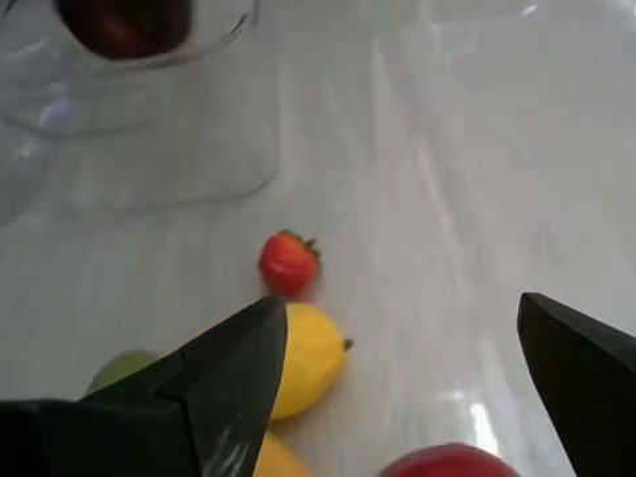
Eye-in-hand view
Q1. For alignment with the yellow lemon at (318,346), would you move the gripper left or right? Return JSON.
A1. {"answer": "left"}

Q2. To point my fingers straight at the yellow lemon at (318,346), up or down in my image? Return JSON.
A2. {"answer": "down"}

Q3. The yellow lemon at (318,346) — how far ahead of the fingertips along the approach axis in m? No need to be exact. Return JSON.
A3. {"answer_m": 0.06}

